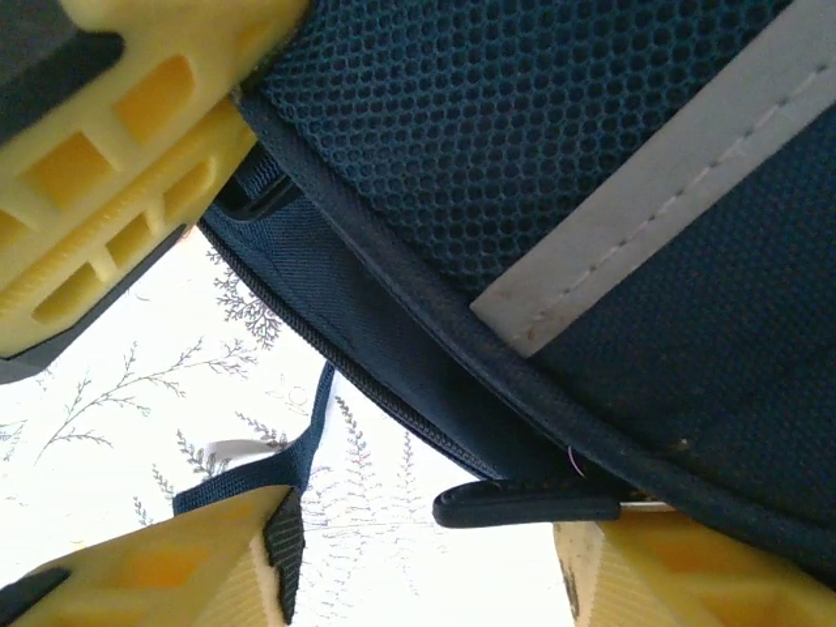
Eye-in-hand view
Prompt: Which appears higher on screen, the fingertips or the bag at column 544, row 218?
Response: the bag at column 544, row 218

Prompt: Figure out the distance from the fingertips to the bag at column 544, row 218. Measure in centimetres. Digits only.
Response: 6

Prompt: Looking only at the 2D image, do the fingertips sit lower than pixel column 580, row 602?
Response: no

